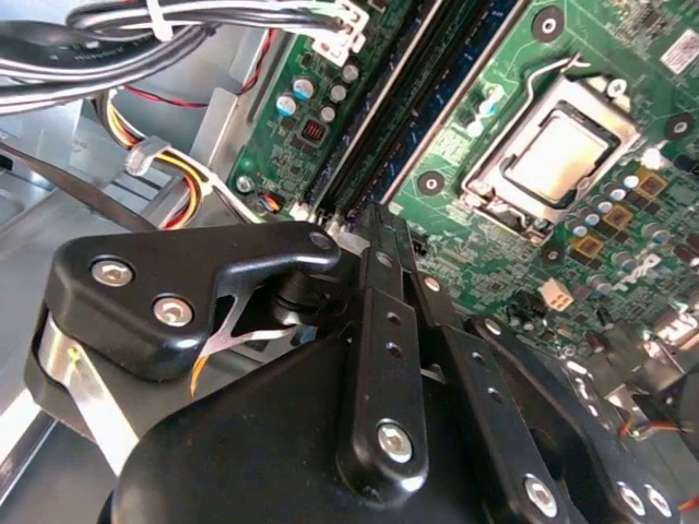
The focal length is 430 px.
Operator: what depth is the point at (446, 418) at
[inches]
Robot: 3.3
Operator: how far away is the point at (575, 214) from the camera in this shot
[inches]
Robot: 7.9
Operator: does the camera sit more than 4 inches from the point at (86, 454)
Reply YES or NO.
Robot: YES
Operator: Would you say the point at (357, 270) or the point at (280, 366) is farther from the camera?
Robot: point at (357, 270)
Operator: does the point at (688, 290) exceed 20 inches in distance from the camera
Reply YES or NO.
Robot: NO
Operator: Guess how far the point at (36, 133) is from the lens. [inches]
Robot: 5.6
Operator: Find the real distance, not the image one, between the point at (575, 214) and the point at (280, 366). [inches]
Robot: 6.9
